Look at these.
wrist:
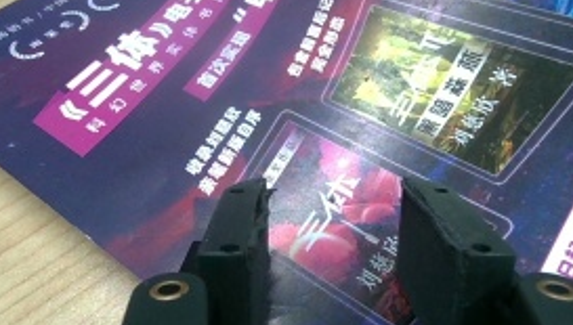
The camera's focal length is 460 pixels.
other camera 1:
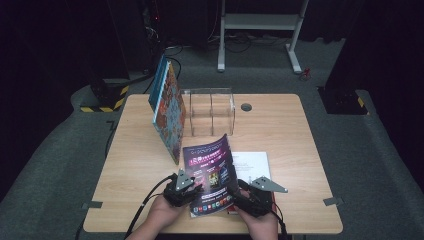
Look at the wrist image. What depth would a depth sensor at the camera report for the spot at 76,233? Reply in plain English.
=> Approximately 12.6 centimetres.
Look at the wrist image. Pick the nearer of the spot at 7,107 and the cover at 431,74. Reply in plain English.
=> The cover at 431,74 is closer.
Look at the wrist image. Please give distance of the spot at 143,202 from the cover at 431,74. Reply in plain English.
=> About 8.6 centimetres, straight-line.
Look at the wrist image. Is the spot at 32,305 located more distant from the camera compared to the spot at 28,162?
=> no
